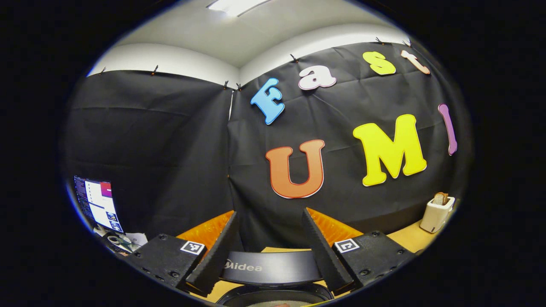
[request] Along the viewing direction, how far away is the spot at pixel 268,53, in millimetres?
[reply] Approximately 1031 mm.
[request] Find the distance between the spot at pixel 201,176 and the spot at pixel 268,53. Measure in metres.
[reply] Approximately 1.407 m.
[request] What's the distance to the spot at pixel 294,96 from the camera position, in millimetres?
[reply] Approximately 696 mm.
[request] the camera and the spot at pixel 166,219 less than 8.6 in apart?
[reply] No.
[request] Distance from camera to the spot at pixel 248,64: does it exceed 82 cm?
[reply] Yes.
